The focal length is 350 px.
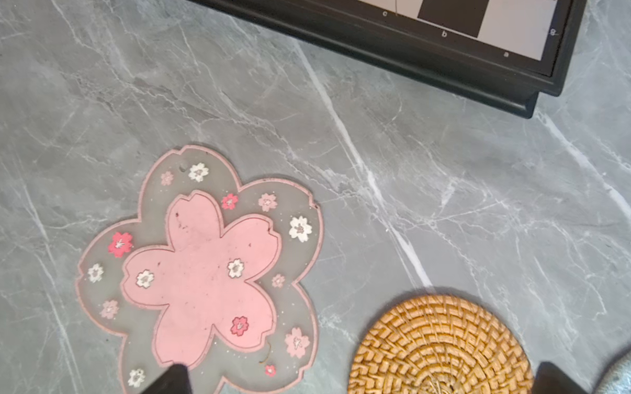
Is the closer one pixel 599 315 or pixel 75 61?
pixel 599 315

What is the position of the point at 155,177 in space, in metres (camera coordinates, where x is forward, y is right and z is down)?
(0.244, -0.101, -0.012)

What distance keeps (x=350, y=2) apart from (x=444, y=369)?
0.674 ft

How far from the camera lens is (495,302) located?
0.20 metres

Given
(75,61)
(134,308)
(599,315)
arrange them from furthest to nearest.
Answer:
(75,61), (134,308), (599,315)

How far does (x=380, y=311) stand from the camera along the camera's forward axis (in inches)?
8.33

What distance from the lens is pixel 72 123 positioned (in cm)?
26.0

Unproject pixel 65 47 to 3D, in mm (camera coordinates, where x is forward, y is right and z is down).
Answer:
(268, -170, -98)

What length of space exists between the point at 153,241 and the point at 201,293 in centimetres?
4.5

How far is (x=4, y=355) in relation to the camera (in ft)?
0.81

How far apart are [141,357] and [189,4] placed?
0.22m

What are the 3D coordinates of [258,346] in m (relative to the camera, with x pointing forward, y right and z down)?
(0.221, -0.032, 0.084)

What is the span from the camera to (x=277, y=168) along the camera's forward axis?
0.764 feet

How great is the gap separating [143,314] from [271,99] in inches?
5.85

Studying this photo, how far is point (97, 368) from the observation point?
0.776ft

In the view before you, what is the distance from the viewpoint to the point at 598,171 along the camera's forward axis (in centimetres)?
19.7

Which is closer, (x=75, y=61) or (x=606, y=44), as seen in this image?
(x=606, y=44)

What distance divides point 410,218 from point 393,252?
0.02m

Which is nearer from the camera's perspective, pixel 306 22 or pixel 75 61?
pixel 306 22

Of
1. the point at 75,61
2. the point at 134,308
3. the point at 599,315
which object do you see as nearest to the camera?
the point at 599,315

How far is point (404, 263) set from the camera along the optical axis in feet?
0.70

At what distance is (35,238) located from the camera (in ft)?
0.83

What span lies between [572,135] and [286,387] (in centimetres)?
22.8
